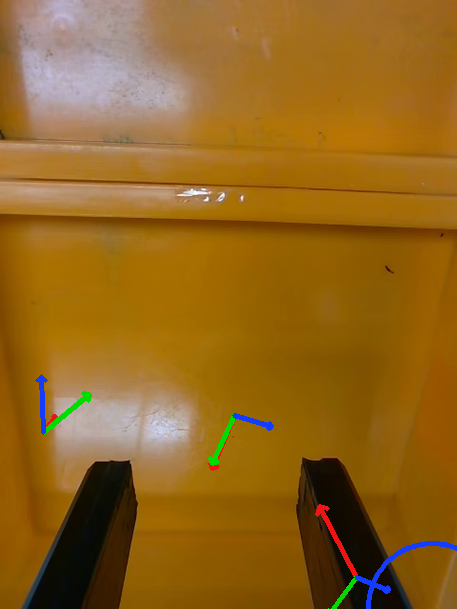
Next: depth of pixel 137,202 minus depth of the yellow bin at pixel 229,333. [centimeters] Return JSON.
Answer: {"answer_cm": -9.0}
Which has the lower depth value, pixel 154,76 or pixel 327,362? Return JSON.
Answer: {"answer": "pixel 154,76"}
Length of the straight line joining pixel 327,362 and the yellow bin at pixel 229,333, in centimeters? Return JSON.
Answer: {"answer_cm": 7.3}
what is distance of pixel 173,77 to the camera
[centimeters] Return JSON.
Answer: {"answer_cm": 20.9}
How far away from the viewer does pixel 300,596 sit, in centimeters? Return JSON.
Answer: {"answer_cm": 28.7}
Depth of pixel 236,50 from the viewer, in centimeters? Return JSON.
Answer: {"answer_cm": 20.6}
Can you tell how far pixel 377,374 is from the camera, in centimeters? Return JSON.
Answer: {"answer_cm": 27.2}
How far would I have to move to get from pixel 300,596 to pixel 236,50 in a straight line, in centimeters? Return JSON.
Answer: {"answer_cm": 38.2}
